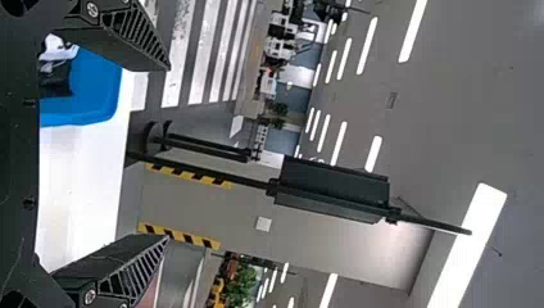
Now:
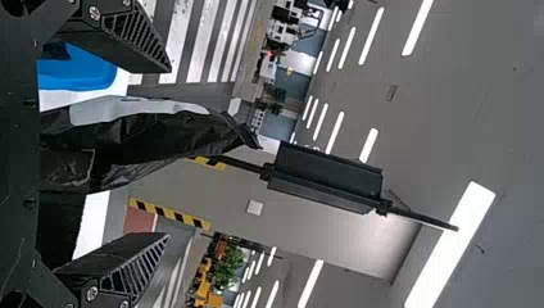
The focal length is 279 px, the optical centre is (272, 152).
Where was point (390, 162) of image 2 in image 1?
[397, 170]
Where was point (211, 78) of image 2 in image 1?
[212, 98]
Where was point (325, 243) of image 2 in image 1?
[336, 255]
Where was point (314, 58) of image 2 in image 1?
[313, 71]
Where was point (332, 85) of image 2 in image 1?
[333, 96]
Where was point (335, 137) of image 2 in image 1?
[339, 148]
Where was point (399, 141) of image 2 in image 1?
[404, 147]
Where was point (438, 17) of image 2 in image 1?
[431, 23]
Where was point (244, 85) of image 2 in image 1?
[245, 102]
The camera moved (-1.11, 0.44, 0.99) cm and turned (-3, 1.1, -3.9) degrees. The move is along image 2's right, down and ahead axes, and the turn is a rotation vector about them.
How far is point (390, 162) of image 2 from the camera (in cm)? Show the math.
Same point in image 1: (397, 170)
Lens distortion: small
With the camera's turn undone = (397, 170) rotated by (3, -1.1, 3.9) degrees = (389, 163)
Shift in x = 389 - 390 = -1 px, too small to triangulate
Estimated depth ≈ 342.6 cm
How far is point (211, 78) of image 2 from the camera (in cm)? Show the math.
Same point in image 1: (212, 98)
Lens distortion: small
With the camera's turn undone = (212, 98) rotated by (3, -1.1, 3.9) degrees = (210, 78)
Shift in x = 210 - 211 = -1 px, too small to triangulate
Estimated depth ≈ 388.2 cm
